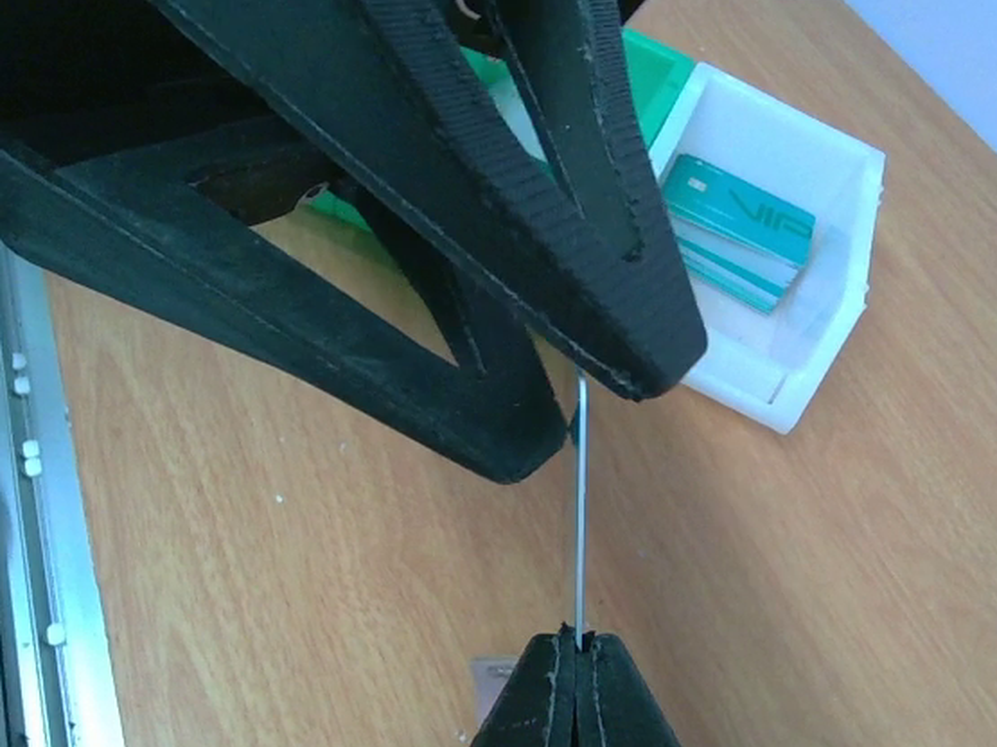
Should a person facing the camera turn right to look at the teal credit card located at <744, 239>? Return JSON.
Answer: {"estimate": "no"}
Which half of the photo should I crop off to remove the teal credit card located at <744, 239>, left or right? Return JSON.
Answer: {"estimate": "right"}
